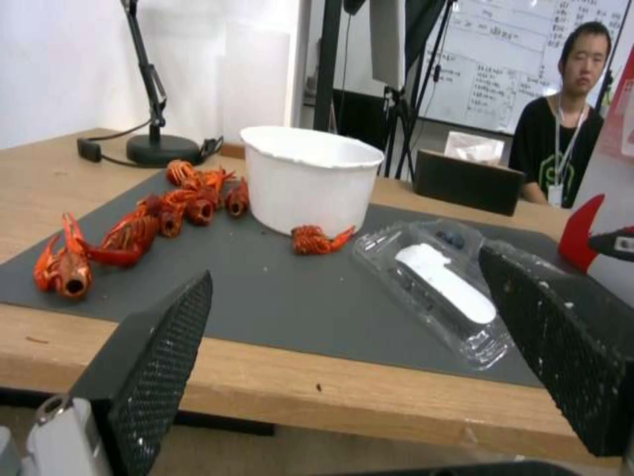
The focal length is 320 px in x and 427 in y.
farther from lens, the spot at (400, 324) or the spot at (110, 41)	the spot at (110, 41)
camera range to the spot at (156, 182)	57.1 centimeters
the spot at (102, 316) vs the spot at (409, 317) farther	the spot at (409, 317)
the spot at (386, 318) camera distance	32.9 centimeters
real distance the spot at (102, 316) to the spot at (409, 317)	28.9 centimeters
camera depth of the spot at (335, 312)	32.6 centimeters
range the spot at (400, 324) to the spot at (335, 312)	6.6 centimeters
